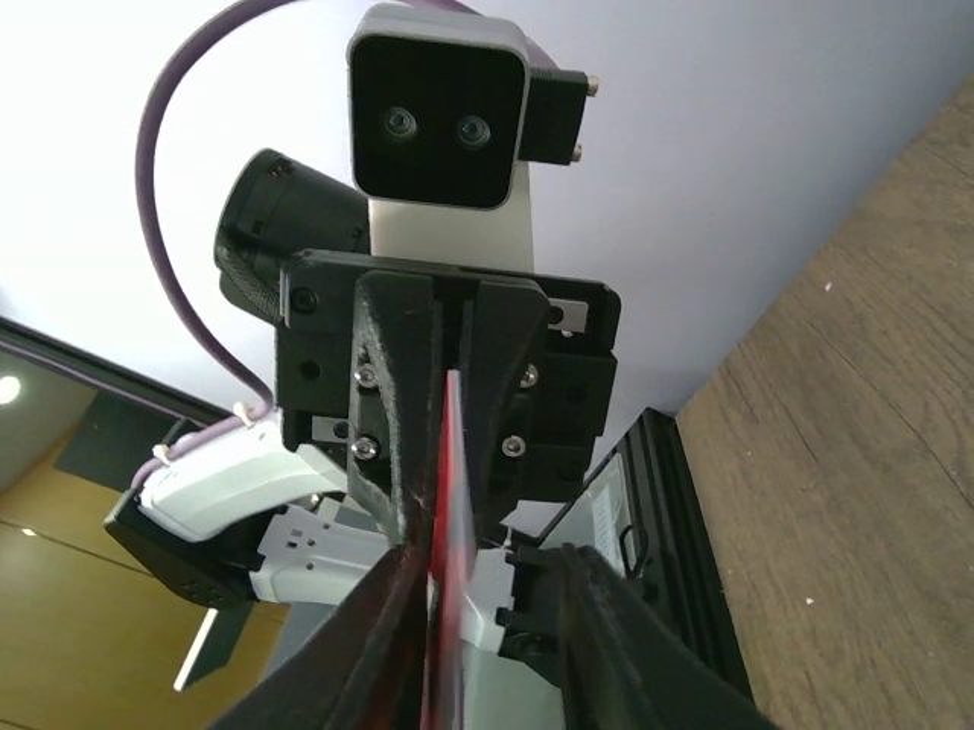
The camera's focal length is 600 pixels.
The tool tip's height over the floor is 281 mm.
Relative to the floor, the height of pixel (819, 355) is 0 mm.
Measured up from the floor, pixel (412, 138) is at 328 mm.
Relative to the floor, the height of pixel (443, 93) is 325 mm.
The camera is 312 mm above the floor.
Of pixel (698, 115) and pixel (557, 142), pixel (698, 115) is lower.
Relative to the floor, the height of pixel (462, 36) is 326 mm.
